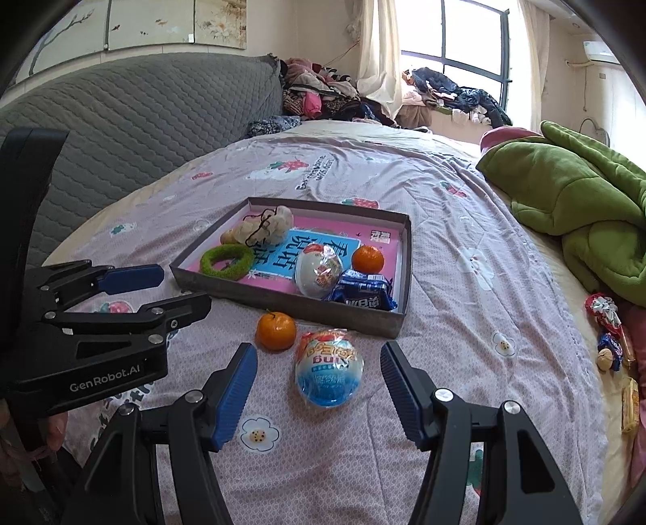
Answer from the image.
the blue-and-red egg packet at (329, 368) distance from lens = 16.9 centimetres
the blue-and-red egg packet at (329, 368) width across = 5.3 centimetres
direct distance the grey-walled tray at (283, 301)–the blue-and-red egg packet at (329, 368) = 10.8 centimetres
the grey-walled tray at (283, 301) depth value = 25.8 centimetres
